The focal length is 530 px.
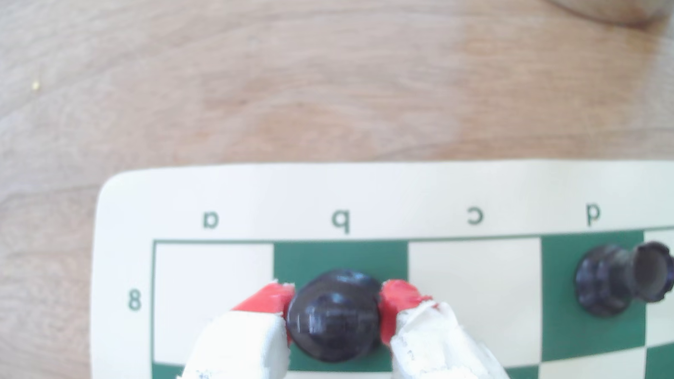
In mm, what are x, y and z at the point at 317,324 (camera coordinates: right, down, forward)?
(-4, 29, 109)

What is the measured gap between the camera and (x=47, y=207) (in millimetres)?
160

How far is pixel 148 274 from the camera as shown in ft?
0.490

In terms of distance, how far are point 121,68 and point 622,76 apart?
176 mm

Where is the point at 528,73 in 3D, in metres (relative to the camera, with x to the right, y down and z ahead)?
(0.061, -0.037, 0.153)

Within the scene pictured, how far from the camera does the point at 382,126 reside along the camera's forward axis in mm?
154

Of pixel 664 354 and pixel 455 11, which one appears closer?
pixel 664 354

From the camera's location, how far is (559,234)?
139 mm

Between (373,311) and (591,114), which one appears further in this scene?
(591,114)

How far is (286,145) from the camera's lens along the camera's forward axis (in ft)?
0.510

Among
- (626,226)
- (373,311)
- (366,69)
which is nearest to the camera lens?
(373,311)

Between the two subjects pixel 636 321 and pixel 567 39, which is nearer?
pixel 636 321

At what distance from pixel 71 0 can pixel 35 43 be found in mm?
24

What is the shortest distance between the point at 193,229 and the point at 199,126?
0.033m

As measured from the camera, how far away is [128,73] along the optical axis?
0.555 ft

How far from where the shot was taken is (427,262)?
0.142 meters

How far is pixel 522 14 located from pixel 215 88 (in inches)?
4.16

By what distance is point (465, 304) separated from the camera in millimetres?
138

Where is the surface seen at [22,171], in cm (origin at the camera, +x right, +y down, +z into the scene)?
(-11.9, -0.7, 16.5)

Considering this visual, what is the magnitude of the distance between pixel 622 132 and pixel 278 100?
112 millimetres

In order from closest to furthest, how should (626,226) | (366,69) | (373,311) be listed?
(373,311) < (626,226) < (366,69)

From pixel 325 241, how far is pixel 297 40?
0.217 ft

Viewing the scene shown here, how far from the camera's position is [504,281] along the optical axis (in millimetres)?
138
